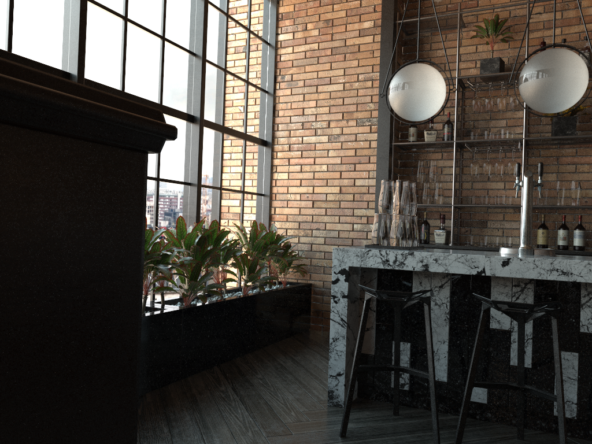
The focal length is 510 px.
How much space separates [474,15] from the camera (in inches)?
192

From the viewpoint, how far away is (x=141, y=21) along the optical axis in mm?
3700

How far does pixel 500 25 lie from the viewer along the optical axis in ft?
14.8

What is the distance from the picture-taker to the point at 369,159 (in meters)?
4.88

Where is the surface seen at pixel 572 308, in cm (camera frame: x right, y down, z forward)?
(139, 43, 258)

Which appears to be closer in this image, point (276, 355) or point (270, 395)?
point (270, 395)

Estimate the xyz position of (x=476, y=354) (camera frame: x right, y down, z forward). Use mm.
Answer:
(842, 620, 2397)

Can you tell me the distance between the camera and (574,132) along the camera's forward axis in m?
4.20

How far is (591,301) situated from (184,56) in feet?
10.9

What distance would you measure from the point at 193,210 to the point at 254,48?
1.91 metres

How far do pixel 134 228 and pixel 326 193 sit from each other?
14.6ft

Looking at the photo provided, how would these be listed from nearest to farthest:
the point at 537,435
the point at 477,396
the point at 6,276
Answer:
the point at 6,276 < the point at 537,435 < the point at 477,396

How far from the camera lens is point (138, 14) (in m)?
3.67

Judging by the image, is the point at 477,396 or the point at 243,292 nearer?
the point at 477,396

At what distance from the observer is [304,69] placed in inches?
205

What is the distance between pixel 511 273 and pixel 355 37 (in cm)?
324

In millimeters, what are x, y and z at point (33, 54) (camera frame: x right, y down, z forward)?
(-1502, -957, 2931)

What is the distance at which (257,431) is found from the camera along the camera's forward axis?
2.51 metres

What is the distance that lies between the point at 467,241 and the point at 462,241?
312mm

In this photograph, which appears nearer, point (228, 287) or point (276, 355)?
point (276, 355)

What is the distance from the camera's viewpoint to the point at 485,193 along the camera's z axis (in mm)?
4785

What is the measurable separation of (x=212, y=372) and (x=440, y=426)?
1560 millimetres

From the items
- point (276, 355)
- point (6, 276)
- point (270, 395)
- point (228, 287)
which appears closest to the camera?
point (6, 276)
